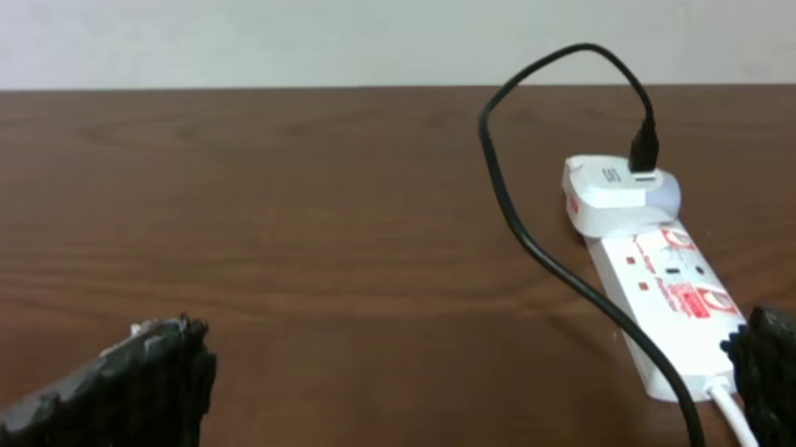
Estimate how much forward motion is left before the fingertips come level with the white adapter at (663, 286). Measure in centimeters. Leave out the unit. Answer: 17.6
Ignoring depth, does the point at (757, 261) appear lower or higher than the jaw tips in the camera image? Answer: higher
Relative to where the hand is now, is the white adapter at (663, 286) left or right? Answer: right
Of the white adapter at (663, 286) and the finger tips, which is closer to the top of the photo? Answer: the white adapter at (663, 286)
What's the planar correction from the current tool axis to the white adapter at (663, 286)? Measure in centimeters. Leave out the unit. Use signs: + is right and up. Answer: (11.5, -11.4)
